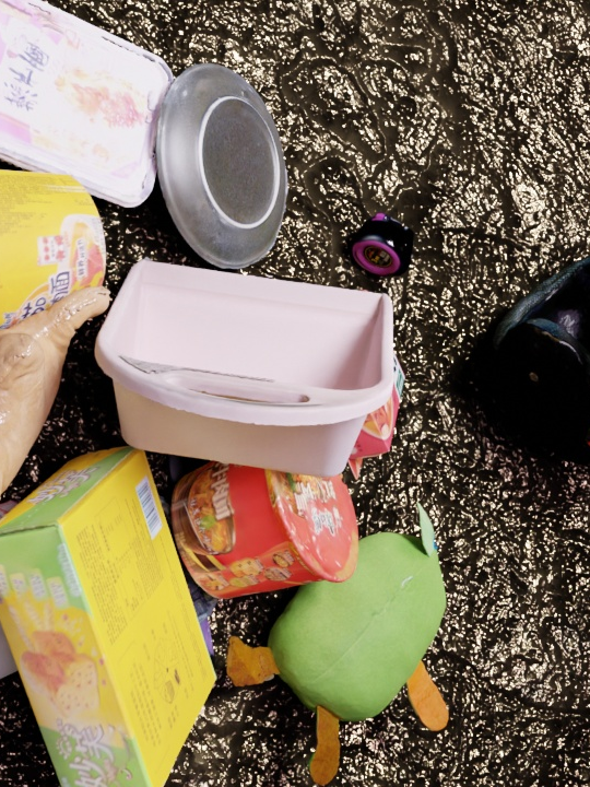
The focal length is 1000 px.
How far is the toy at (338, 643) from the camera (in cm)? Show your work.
Edges: (229, 679), (432, 526)
Actual size ≈ 22.3 cm
Size in the image = √((432 - 229)² + (679 - 526)²) = 254 px
Distance = focal length · actual size / size in the image = 1000 · 22.3 / 254 = 87.8 cm
